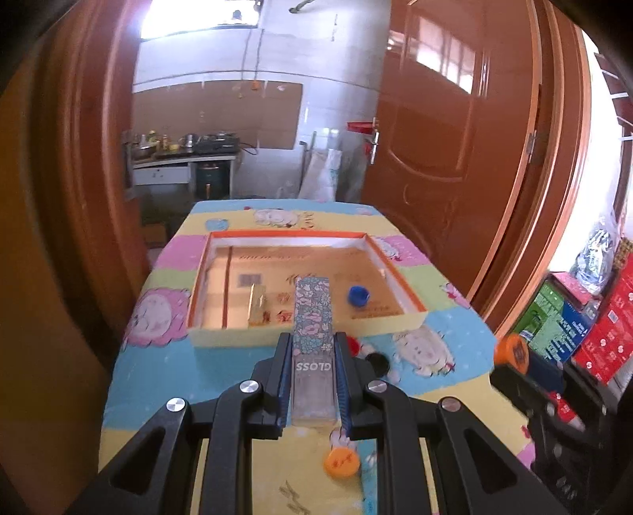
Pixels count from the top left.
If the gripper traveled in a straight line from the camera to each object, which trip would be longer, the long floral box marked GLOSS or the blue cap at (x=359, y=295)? the blue cap
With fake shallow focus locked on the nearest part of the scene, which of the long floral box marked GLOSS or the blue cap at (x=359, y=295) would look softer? the blue cap
